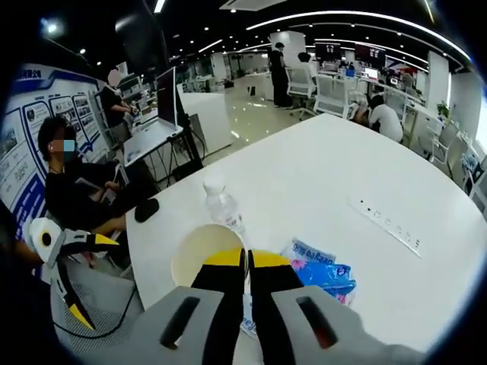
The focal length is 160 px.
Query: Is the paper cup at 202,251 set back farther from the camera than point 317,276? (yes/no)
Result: No.
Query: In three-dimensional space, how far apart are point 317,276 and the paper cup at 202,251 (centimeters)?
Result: I'd say 20.9 centimeters.
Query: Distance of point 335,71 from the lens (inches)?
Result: It's 87.6 inches away.
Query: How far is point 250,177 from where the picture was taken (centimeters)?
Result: Close to 51.7 centimeters.
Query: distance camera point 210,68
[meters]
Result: Approximately 4.899 meters.
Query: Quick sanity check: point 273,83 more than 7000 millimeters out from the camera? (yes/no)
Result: No.
